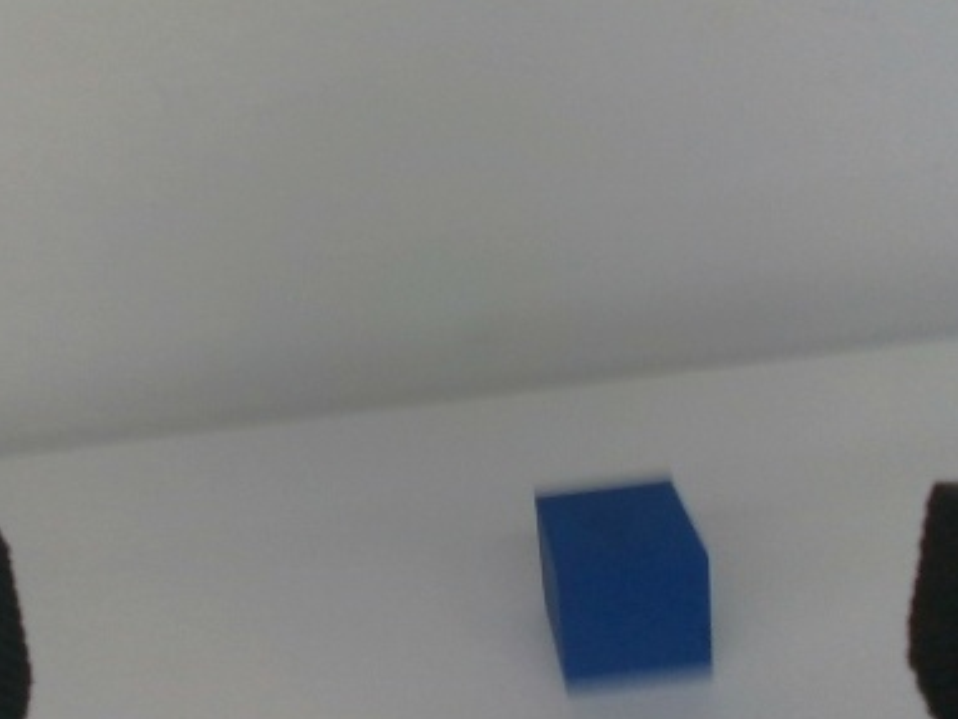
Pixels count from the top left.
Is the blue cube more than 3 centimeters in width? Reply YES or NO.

YES

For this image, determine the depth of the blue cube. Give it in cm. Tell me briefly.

36.9 centimeters or so.

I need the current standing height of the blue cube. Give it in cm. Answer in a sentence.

It's 5.5 centimeters tall.

